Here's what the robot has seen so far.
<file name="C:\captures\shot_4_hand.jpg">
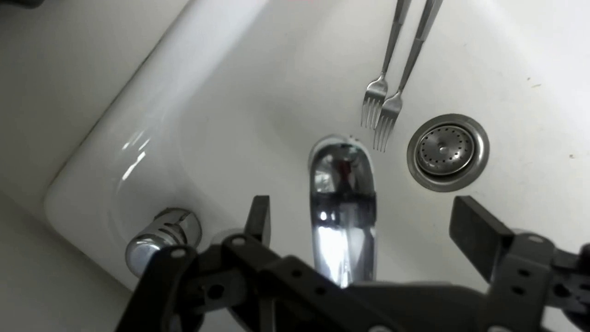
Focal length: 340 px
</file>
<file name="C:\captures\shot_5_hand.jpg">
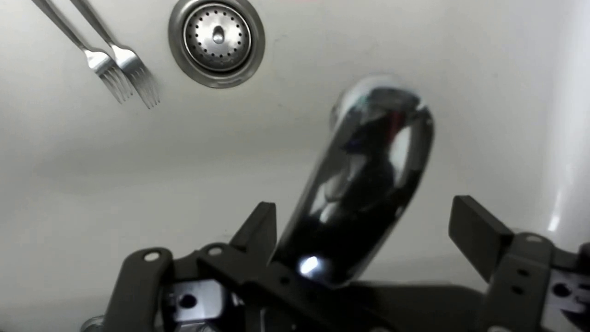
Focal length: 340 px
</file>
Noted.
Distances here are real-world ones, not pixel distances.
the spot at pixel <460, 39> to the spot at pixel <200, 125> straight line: 13.2 inches
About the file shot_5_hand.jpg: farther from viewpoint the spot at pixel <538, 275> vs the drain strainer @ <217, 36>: the drain strainer @ <217, 36>
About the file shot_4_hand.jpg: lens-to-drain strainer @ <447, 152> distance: 19.1 inches
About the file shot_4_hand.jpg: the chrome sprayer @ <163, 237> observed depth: 10.2 inches
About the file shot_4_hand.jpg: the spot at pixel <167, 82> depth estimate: 10.8 inches
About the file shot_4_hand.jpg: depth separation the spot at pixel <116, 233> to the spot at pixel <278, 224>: 6.4 inches
